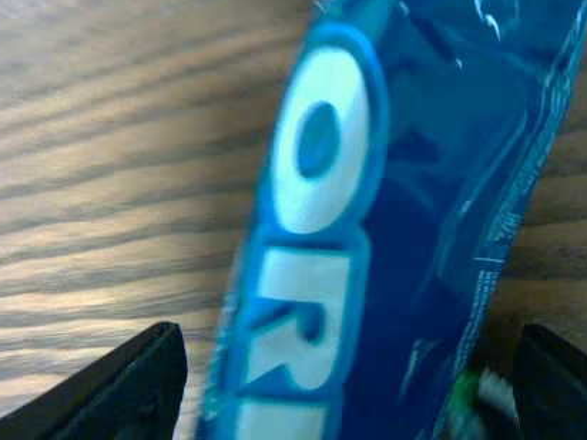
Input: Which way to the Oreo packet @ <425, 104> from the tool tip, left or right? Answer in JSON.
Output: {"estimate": "right"}
